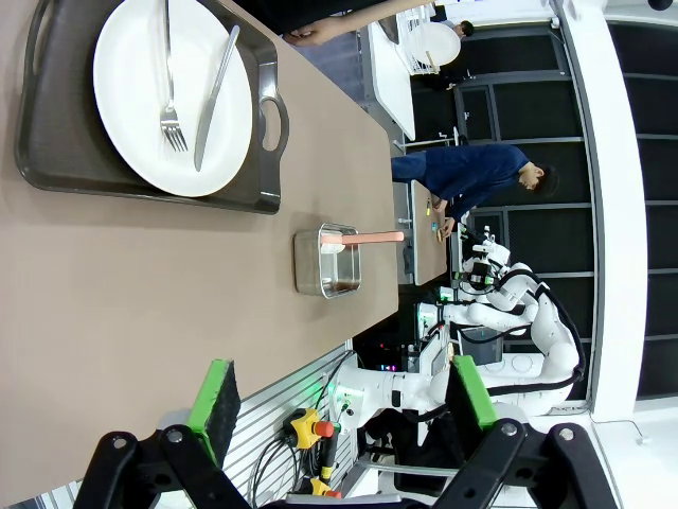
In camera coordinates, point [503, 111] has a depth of 4.13 m.
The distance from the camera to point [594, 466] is 0.08 m.
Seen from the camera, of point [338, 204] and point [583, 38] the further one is point [583, 38].
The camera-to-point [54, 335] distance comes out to 0.26 m.
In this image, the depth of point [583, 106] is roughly 3.54 m.
